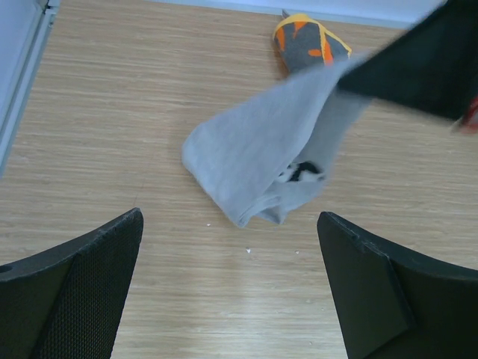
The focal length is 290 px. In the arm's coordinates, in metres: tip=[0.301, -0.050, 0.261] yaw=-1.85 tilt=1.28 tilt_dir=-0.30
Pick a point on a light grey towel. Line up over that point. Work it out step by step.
Light grey towel: pixel (308, 123)
Spot straight below the gripper: (218, 269)
Offset right in the image ~ 0.063 m
Offset up in the image ~ 0.092 m
Image right, in the arm's axes = (cos(yaw), sin(yaw)) = (cos(-1.85), sin(-1.85)) = (-0.276, -0.961)
Image up, in the arm's axes = (-sin(yaw), cos(yaw)) = (0.961, -0.276)
Move = offset right * image right + offset up * image up = 0.063 * (-0.276, -0.961) + 0.092 * (0.961, -0.276) = (0.071, -0.086) m
New position = tip + move = (0.301, -0.050) + (0.071, -0.086) = (0.372, -0.136) m
Distance to move = sqrt(0.071**2 + (-0.086)**2) = 0.112 m
Lined up already (within 0.02 m)? 0.112 >= 0.02, so no
